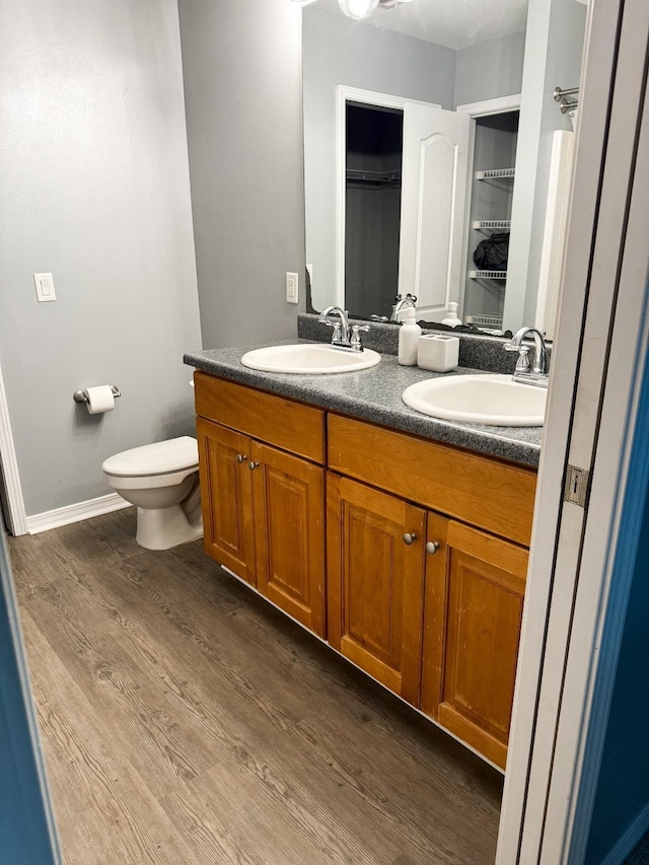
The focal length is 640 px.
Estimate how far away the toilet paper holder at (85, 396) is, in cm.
283.2
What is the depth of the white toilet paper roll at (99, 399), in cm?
281.8
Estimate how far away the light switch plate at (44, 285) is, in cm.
266.2
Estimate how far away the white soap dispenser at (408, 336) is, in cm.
196.1
